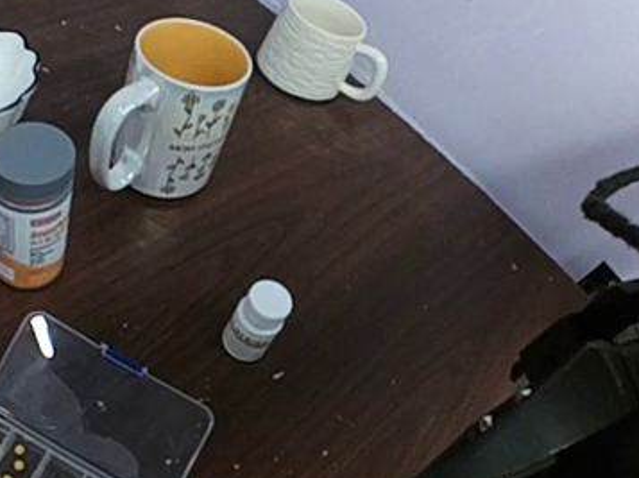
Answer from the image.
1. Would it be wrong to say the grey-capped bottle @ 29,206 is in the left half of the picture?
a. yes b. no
b
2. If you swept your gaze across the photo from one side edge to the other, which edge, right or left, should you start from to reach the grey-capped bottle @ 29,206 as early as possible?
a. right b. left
b
